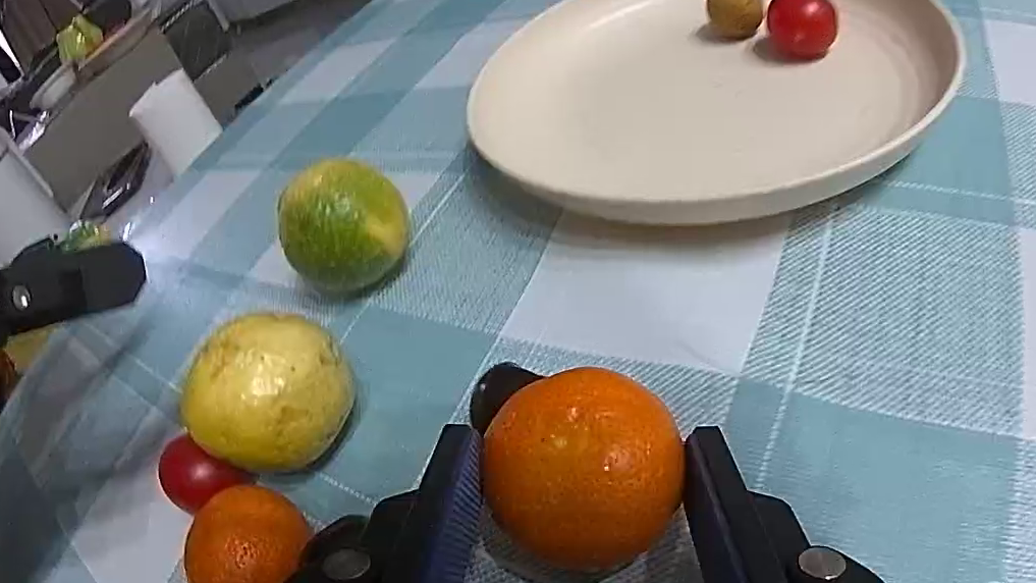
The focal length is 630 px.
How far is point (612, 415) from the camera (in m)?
0.11
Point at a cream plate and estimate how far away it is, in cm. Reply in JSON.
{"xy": [715, 202], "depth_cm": 19.2}
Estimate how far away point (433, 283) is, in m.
0.24
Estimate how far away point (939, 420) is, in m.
0.15
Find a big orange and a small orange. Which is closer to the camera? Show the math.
Big orange: pixel (583, 492), depth ≈ 10.8 cm
Small orange: pixel (243, 543), depth ≈ 14.2 cm
Compare the depths: 10.8 < 14.2
Closer: big orange
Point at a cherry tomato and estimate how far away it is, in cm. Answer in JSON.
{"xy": [193, 472], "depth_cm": 17.6}
